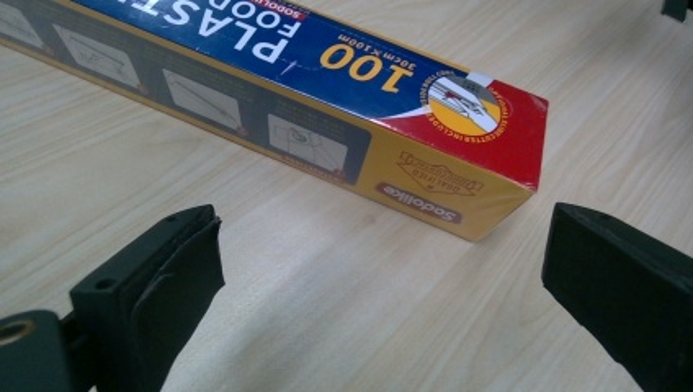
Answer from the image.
What's the depth to the box @ (344,105)?
Answer: 13.4 cm
